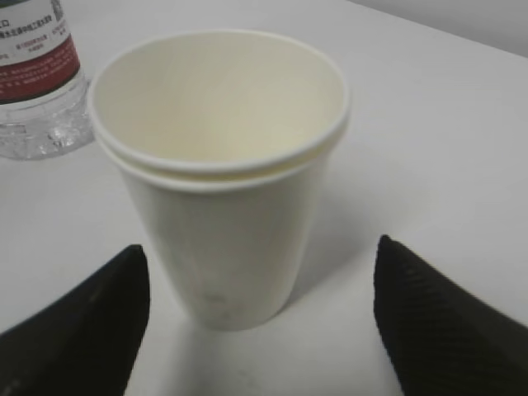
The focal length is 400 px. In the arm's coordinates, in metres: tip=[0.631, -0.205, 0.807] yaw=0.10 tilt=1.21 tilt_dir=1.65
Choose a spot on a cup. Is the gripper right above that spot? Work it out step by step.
Cup: pixel (200, 119)
Going straight down, the gripper lands at: (251, 337)
Error right in the picture ≈ -0.023 m
Error up in the picture ≈ 0.055 m
Picture right, in the arm's axes = (cos(yaw), sin(yaw)) = (cos(0.10), sin(0.10)) = (0.995, 0.100)
Picture up, in the arm's axes = (-sin(yaw), cos(yaw)) = (-0.100, 0.995)
Move = error right × picture right + error up × picture up = -0.023 × (0.995, 0.100) + 0.055 × (-0.100, 0.995) = (-0.028, 0.052) m
Goal = tip + move = (0.631, -0.205) + (-0.028, 0.052) = (0.603, -0.153) m
Length of the move = √((-0.028)² + 0.052²) = 0.059 m
Lined up (within 0.02 m)? 0.059 ≥ 0.02, so no
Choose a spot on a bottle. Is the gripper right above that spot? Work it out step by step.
Bottle: pixel (44, 123)
Going straight down, the gripper lands at: (251, 337)
Error right in the picture ≈ -0.109 m
Error up in the picture ≈ 0.107 m
Picture right, in the arm's axes = (cos(yaw), sin(yaw)) = (cos(0.10), sin(0.10)) = (0.995, 0.100)
Picture up, in the arm's axes = (-sin(yaw), cos(yaw)) = (-0.100, 0.995)
Move = error right × picture right + error up × picture up = -0.109 × (0.995, 0.100) + 0.107 × (-0.100, 0.995) = (-0.119, 0.096) m
Goal = tip + move = (0.631, -0.205) + (-0.119, 0.096) = (0.512, -0.109) m
Length of the move = √((-0.119)² + 0.096²) = 0.153 m
Lined up (within 0.02 m)? 0.153 ≥ 0.02, so no
